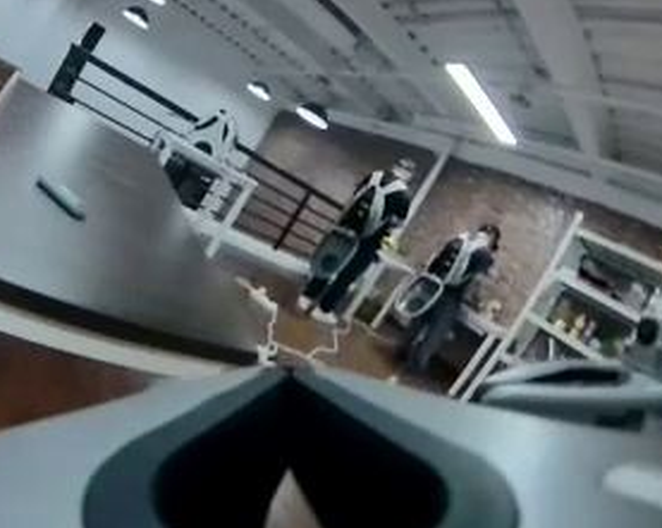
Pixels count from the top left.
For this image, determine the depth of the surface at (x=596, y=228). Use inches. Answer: 142 in
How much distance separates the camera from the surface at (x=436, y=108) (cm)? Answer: 452 cm
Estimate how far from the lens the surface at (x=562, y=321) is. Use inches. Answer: 126 in
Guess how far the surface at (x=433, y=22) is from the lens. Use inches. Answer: 125 in
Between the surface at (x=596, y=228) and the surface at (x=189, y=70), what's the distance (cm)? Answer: 584 cm
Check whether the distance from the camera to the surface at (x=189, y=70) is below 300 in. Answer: yes
